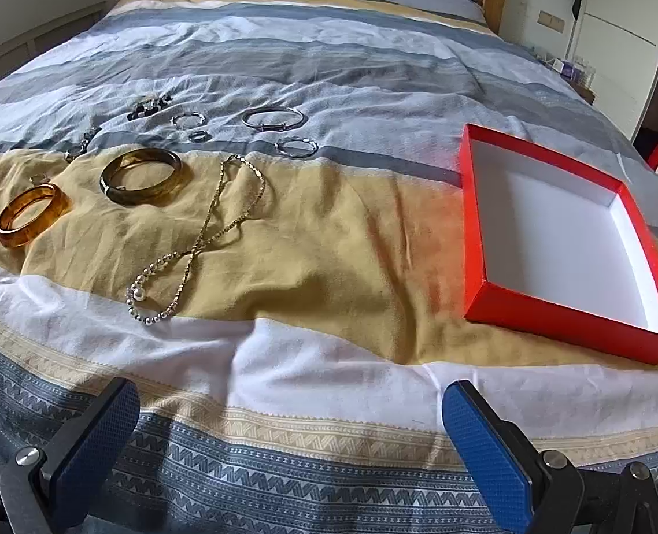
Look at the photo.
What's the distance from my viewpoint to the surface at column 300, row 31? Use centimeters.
approx. 69.3 centimeters
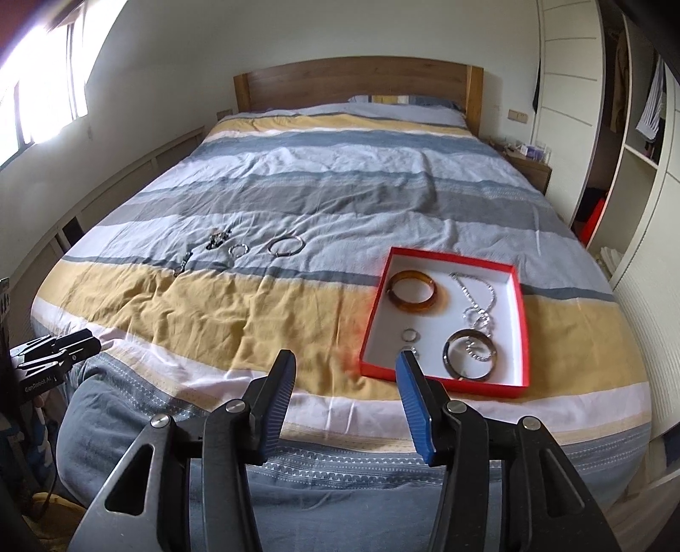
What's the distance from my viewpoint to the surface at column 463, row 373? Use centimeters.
approx. 29.0 centimeters
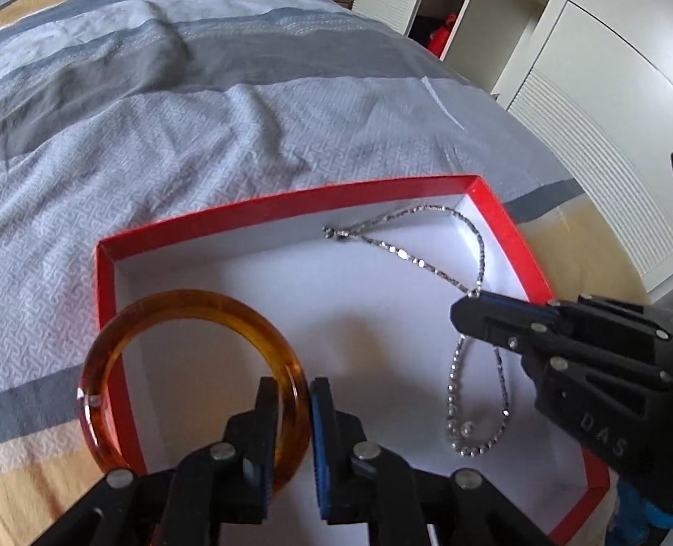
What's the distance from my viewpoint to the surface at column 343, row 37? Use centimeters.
approx. 36.6 centimeters
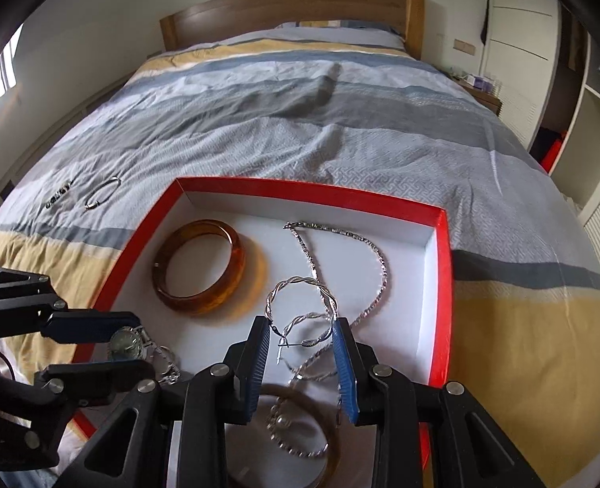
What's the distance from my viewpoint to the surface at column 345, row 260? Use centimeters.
approx. 16.2 centimeters
